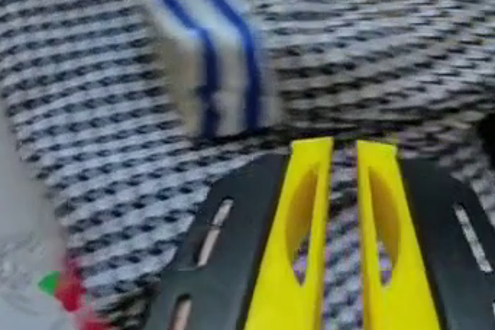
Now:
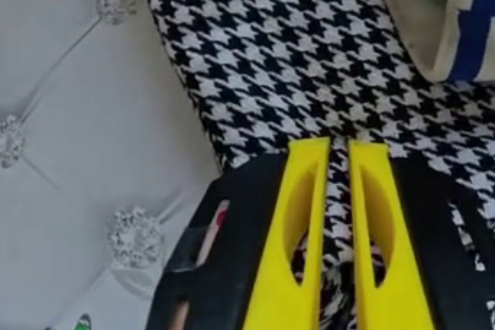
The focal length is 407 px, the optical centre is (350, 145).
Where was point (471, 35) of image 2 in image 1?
[210, 104]
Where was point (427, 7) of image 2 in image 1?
[186, 82]
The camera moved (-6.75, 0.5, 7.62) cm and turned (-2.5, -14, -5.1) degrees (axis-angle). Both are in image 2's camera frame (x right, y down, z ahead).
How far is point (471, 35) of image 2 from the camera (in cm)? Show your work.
Match in image 1: (210, 104)
Lens distortion: too large to triangulate
Depth ≈ 14.5 cm
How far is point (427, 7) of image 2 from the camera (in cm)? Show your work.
Match in image 1: (186, 82)
Lens distortion: too large to triangulate
Depth ≈ 16.5 cm
